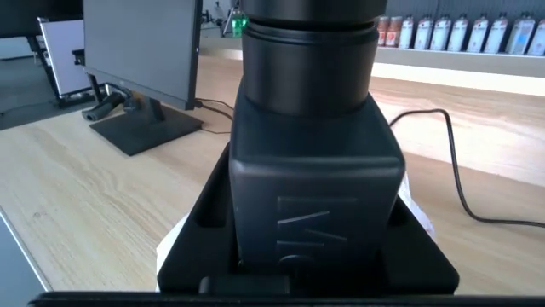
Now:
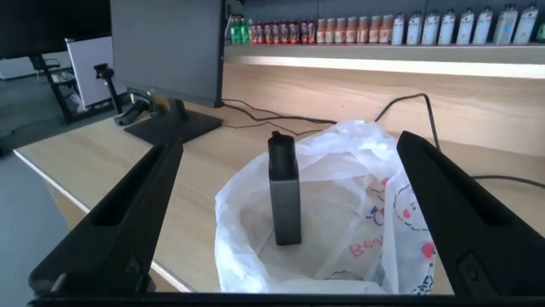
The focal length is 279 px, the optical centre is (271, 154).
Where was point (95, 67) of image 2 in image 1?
[74, 52]
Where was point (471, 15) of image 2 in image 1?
[485, 22]
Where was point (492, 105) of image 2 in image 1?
[524, 128]
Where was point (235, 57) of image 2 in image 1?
[217, 50]
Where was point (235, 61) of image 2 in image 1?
[218, 55]
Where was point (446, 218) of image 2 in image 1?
on the gripper
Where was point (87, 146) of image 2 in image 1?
[42, 143]
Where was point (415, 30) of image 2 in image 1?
[424, 34]
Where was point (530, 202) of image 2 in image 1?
out of view
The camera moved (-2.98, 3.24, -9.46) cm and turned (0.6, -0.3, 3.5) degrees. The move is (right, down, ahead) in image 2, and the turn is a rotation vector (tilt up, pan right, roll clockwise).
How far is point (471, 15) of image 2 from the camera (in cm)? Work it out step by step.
In image 1: (485, 22)
Lens distortion: small
Corrected for the turn = (485, 22) rotated by (-0.6, 0.3, -3.5) degrees = (478, 12)
Shift in x = 478 - 471 = 7 px, too small to triangulate
Estimated depth ≈ 145.3 cm
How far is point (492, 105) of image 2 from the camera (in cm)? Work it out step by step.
In image 1: (524, 128)
Lens distortion: small
Corrected for the turn = (524, 128) rotated by (-0.6, 0.3, -3.5) degrees = (524, 115)
Shift in x = 524 - 492 = 32 px
Pixels from centre = 524 - 271 = 253 px
Depth = (focal length * move right - pixels from centre * move ahead) / shift = (279 * (-2.98) - 253 * (-9.46)) / 32 = (-831.42 - (-2393.38)) / 32 = 1561.96 / 32 = 48.8 cm
